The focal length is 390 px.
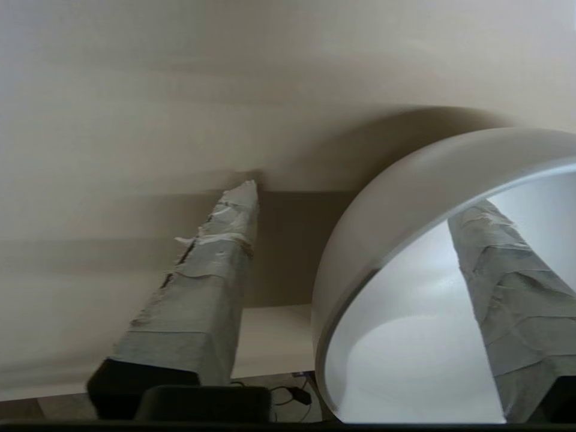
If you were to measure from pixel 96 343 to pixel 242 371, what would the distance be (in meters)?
0.069

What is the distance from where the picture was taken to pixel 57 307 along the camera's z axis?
0.157 m

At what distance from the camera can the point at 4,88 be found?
115 mm

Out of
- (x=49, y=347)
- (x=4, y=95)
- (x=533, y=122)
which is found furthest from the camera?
(x=49, y=347)

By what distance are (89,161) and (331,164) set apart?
0.261 feet

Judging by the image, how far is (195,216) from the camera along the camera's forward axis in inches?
5.73

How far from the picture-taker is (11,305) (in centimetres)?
15.3

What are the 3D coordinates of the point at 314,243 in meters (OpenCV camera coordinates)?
(0.011, 0.011, 0.160)

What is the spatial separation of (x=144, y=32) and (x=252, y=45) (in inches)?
1.18

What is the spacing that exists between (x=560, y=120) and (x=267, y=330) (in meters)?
0.151

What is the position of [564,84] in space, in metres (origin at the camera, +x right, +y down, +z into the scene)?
(0.100, -0.048, 0.133)

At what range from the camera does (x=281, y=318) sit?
0.179 meters

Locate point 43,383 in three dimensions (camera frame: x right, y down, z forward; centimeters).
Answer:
(-10.9, 7.5, 18.1)

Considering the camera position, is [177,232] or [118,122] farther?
[177,232]

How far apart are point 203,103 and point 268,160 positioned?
0.093 ft

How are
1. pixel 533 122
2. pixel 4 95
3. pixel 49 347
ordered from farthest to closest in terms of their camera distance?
1. pixel 49 347
2. pixel 533 122
3. pixel 4 95

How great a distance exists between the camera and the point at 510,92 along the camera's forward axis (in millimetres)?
133

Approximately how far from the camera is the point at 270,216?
0.152 m

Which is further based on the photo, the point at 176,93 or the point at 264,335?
the point at 264,335

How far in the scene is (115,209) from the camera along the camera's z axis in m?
0.138

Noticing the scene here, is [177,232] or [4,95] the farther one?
[177,232]

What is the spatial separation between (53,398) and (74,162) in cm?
12.6

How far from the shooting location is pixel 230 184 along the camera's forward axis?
140 millimetres
